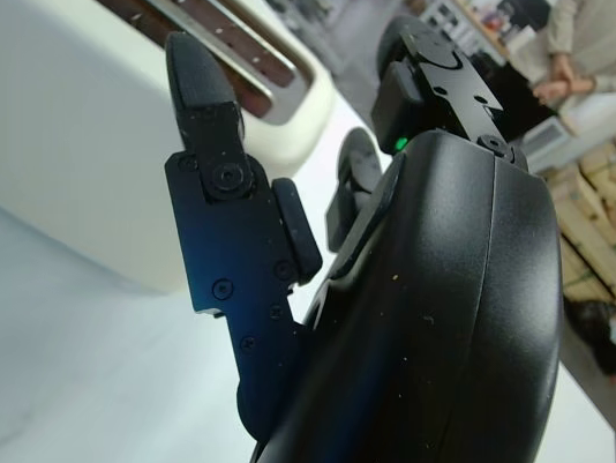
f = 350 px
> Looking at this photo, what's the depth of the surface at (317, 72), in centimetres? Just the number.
20.6
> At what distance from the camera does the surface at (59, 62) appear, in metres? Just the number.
0.131
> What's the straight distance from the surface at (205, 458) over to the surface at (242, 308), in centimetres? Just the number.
19.9
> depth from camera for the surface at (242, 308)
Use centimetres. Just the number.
7.1
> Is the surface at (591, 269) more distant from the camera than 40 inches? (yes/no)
Yes.
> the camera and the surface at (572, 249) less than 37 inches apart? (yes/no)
No.
